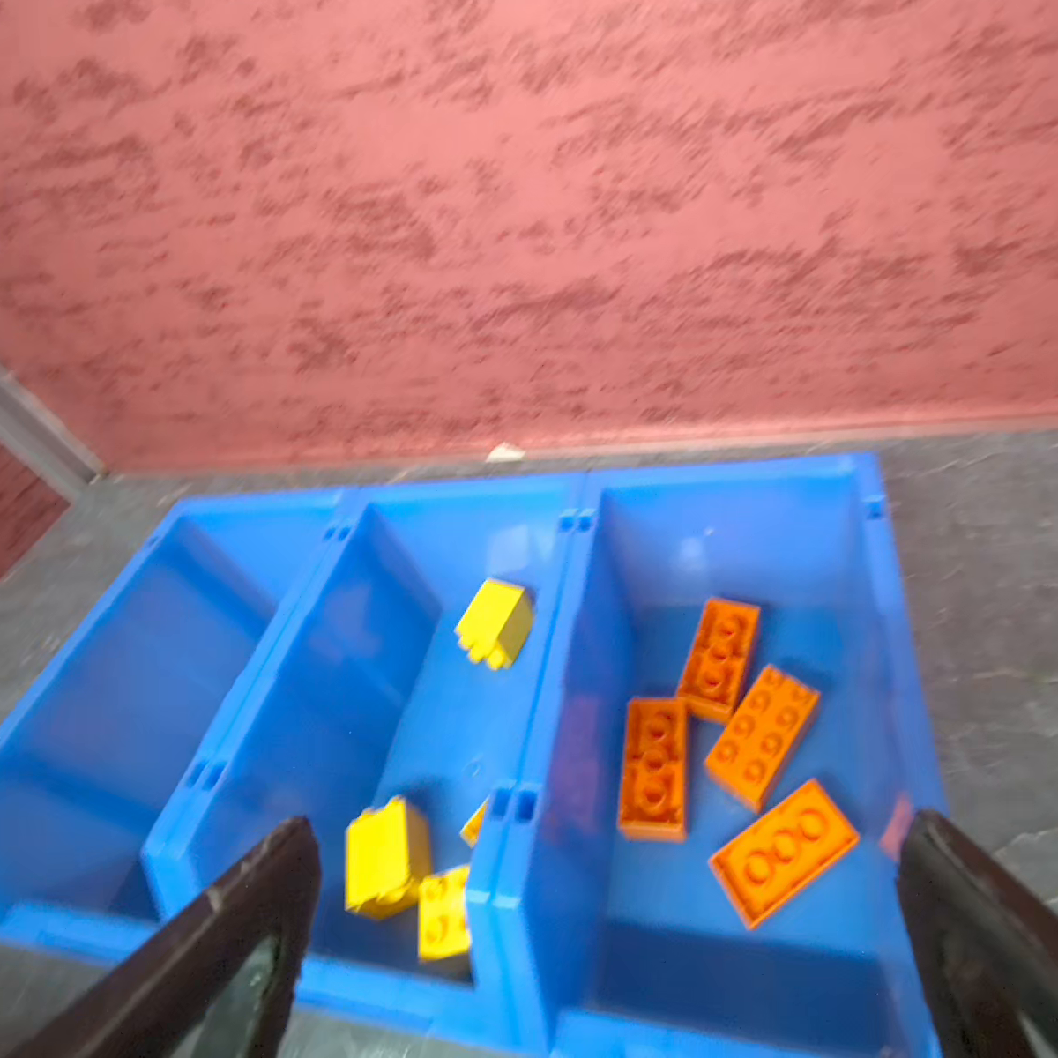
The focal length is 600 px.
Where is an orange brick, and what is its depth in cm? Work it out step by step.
Position in the image: (796, 843)
Edges: (728, 896), (838, 809)
Size in the image = √((838 − 728)² + (896 − 809)²) = 140 px
Physical size ≈ 6.6 cm
Depth = focal length × physical size ÷ size in the image = 600 × 6.6 ÷ 140 = 28.3 cm
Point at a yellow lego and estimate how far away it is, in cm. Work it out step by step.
Position in the image: (391, 861)
Edges: (345, 857), (430, 858)
Size in the image = √((430 − 345)² + (858 − 857)²) = 85 px
Physical size ≈ 4.3 cm
Depth = focal length × physical size ÷ size in the image = 600 × 4.3 ÷ 85 = 30.4 cm
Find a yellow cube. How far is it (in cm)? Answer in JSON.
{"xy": [443, 927], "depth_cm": 27.1}
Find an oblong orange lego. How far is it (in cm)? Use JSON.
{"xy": [654, 740], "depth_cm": 32.8}
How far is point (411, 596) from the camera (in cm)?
41.4
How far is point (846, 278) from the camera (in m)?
0.406
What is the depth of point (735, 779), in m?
0.304
